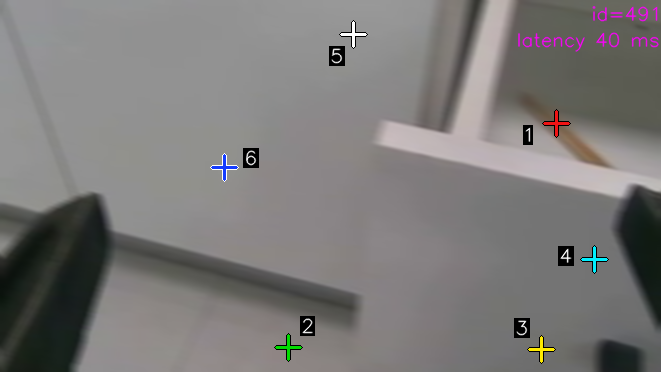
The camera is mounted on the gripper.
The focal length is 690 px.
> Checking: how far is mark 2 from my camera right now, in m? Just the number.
0.865
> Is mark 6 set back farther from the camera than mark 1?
yes
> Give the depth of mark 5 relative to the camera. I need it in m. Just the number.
0.561
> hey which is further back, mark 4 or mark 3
mark 3
